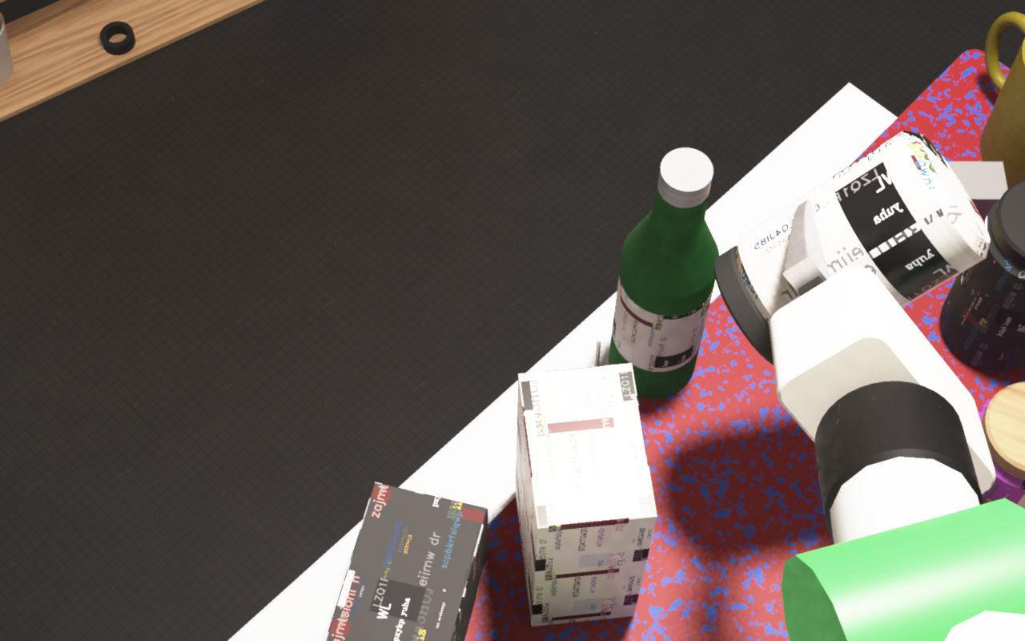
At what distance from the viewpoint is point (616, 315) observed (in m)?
1.04

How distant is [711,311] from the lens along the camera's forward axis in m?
1.12

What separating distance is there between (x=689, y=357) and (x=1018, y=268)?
215 mm

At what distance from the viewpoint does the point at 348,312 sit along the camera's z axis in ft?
7.13

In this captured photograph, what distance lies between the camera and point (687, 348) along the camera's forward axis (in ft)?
3.41

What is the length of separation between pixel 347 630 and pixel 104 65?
1619 millimetres

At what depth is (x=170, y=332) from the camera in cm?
215.4

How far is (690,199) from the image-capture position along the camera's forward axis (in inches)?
35.60

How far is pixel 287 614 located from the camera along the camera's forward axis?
101.5 cm

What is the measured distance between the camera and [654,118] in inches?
91.94

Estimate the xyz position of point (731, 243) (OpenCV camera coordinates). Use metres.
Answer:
(0.158, -0.056, 1.154)

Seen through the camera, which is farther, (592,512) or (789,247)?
(592,512)

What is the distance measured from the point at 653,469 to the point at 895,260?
0.29m

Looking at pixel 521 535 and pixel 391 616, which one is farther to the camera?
pixel 521 535

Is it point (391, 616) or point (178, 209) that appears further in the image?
point (178, 209)

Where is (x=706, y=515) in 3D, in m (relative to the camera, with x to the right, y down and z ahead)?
(0.128, 0.128, 1.049)

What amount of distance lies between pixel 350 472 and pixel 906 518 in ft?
4.83

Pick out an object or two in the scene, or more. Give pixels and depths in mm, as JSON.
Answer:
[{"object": "box", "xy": [582, 493], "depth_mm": 875}, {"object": "jar", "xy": [866, 226], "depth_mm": 833}]
